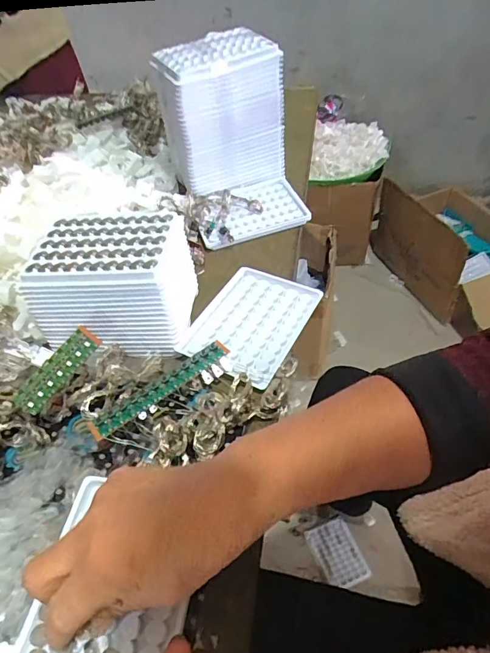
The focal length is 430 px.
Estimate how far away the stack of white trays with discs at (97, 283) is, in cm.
40.3
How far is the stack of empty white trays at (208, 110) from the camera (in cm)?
53.5
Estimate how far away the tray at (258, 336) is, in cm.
41.7
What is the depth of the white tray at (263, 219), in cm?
53.4
